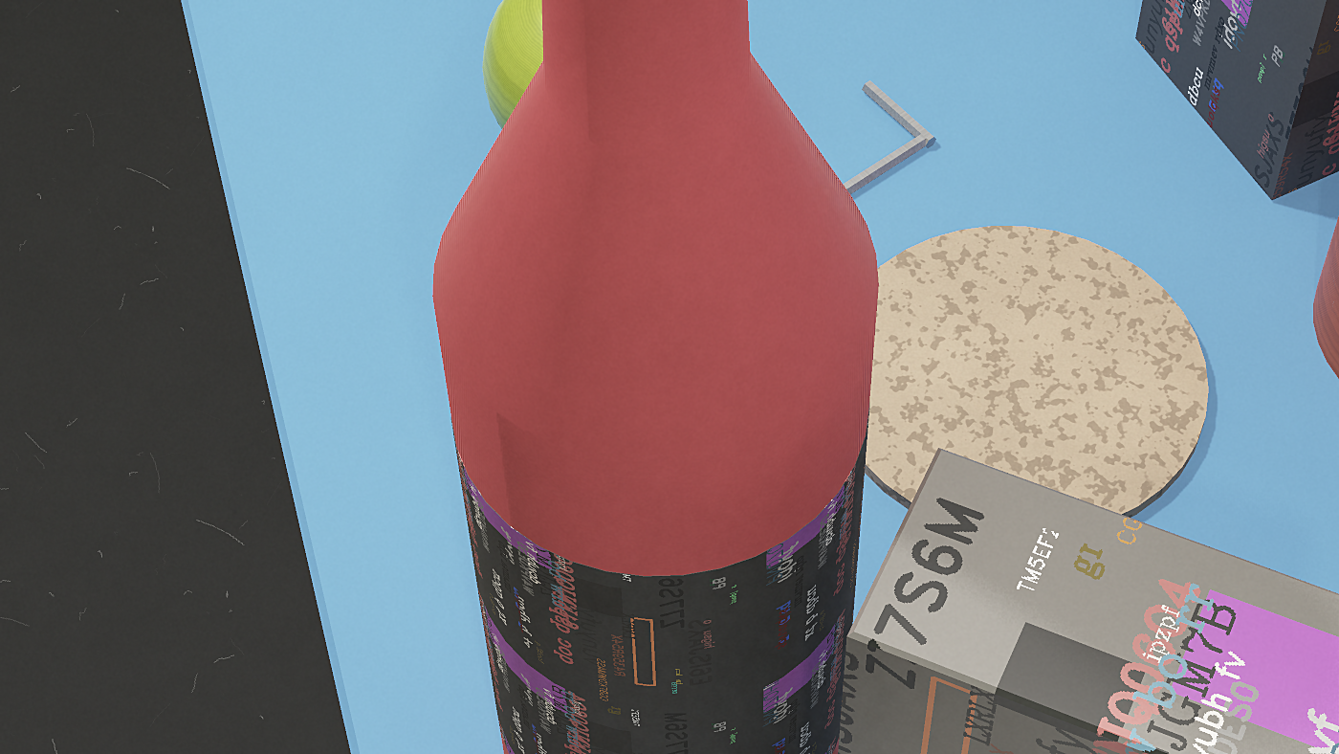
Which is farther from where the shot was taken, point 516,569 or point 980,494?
point 516,569

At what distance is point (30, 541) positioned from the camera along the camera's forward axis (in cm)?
155.6

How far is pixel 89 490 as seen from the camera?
1.576 metres

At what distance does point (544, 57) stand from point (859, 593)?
25.6 centimetres

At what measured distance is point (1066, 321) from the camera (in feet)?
2.145

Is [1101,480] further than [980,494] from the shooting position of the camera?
Yes

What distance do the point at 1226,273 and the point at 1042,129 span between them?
67 mm

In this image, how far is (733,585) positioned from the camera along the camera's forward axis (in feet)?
1.474

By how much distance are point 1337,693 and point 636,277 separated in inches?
4.89

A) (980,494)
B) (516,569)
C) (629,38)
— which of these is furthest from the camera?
(516,569)

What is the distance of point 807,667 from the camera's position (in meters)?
0.492

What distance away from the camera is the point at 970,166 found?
2.262 ft

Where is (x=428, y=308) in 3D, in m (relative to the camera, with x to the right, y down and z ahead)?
(-0.063, -0.018, 0.665)

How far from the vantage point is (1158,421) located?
0.635 m

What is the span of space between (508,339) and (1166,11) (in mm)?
336

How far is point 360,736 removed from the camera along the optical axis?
1.947 feet

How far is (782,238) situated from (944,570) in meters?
0.058

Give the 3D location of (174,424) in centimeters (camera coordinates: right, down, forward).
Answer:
(-31.1, 3.0, 160.4)

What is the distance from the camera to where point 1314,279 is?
665 mm

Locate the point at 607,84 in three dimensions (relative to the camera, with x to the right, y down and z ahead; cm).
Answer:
(-0.9, -4.3, 37.4)

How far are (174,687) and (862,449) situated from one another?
1099 mm

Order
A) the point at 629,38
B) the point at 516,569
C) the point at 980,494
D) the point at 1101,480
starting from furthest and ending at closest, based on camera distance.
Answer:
the point at 1101,480
the point at 516,569
the point at 980,494
the point at 629,38

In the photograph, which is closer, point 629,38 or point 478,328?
point 629,38
